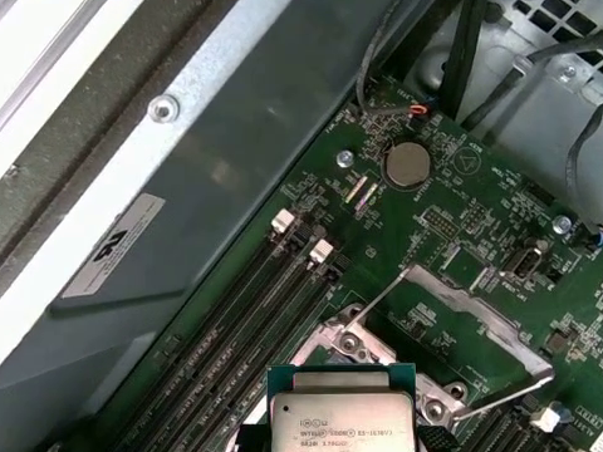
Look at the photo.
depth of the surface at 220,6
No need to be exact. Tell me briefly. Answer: Seen from the camera, the surface at 220,6 lies at a depth of 8 centimeters.
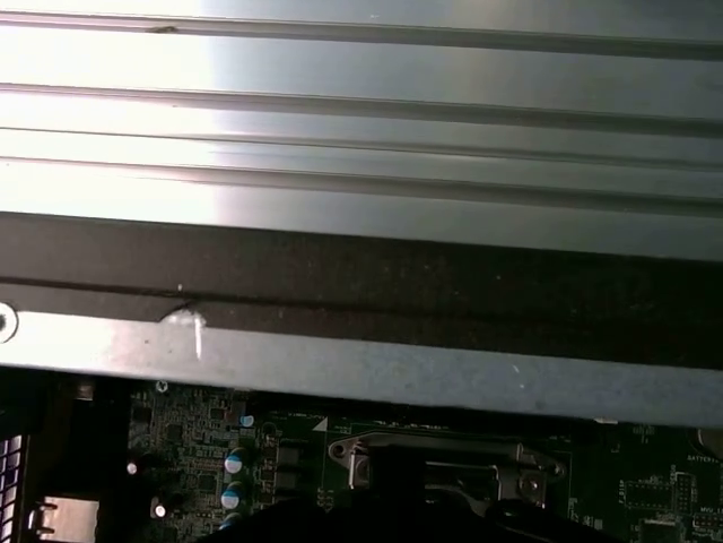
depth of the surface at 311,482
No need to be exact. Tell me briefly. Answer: Seen from the camera, the surface at 311,482 lies at a depth of 20 centimeters.
